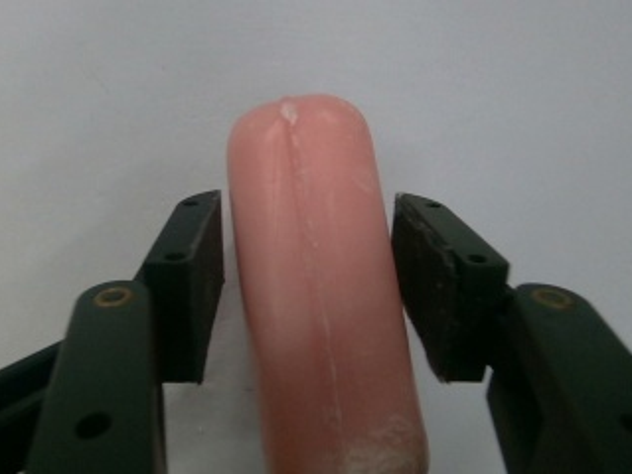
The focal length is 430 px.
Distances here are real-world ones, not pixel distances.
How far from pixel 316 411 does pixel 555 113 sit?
0.135 metres

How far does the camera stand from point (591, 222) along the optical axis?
0.148 m

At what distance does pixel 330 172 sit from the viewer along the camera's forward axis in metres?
0.080

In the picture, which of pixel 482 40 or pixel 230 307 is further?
pixel 482 40

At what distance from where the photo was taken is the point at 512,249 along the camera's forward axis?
14.2cm

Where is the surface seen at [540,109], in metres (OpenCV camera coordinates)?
(0.076, -0.044, 0.152)

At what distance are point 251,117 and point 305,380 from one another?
50mm

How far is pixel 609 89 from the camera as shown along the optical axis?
15.7cm

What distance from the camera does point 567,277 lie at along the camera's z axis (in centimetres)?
14.3

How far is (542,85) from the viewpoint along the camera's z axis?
0.154 metres

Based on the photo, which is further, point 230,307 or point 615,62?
point 615,62

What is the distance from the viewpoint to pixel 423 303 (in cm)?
8.7

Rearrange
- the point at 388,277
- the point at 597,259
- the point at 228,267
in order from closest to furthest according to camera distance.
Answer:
the point at 388,277
the point at 228,267
the point at 597,259

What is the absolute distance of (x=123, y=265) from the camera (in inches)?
4.84

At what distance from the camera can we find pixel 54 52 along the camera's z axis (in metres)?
0.131

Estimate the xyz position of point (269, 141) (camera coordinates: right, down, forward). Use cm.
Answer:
(-0.9, -1.8, 8.0)

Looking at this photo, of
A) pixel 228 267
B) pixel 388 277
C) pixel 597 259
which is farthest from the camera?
pixel 597 259

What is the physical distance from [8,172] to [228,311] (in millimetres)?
80

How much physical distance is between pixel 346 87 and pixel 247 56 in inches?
1.36

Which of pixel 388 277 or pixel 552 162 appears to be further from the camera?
pixel 552 162

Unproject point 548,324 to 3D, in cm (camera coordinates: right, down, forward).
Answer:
(3.5, 1.3, 6.8)
